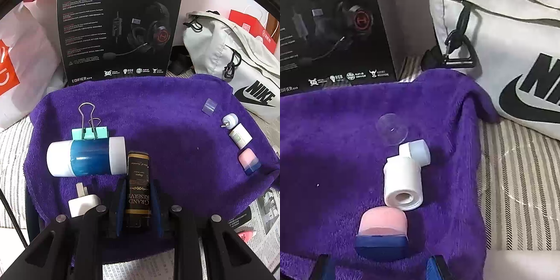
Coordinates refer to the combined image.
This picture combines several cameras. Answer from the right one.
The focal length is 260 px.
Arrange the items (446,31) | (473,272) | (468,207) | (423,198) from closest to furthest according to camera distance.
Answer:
(473,272)
(468,207)
(423,198)
(446,31)

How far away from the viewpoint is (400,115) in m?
0.28

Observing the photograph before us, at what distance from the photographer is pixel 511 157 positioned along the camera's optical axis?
23.2 centimetres

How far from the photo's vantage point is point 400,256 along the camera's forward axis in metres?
0.16

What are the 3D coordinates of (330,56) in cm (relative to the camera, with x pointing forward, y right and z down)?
(33.8, -12.0, -12.4)

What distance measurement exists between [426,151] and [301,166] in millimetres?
135

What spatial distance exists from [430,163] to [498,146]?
0.233ft

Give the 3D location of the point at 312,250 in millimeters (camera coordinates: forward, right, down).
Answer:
(174, -83, 85)

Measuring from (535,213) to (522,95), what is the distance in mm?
104

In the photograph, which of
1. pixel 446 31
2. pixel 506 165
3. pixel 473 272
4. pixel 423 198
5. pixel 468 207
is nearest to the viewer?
pixel 473 272

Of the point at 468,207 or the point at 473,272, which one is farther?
the point at 468,207

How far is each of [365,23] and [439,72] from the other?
120mm

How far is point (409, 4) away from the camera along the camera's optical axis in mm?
369

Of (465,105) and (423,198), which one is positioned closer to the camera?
(423,198)

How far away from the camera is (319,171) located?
0.24m

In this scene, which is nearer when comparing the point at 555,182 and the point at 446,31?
the point at 555,182

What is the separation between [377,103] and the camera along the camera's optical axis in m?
0.28

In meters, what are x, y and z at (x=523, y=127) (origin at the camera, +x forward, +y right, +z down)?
(0.263, 0.112, -0.017)

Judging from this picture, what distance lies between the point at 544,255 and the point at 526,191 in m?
0.06

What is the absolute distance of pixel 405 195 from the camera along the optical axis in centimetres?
18.8

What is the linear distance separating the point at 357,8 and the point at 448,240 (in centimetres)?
28.4

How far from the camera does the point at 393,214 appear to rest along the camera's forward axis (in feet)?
0.56

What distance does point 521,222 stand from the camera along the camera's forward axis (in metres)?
0.18
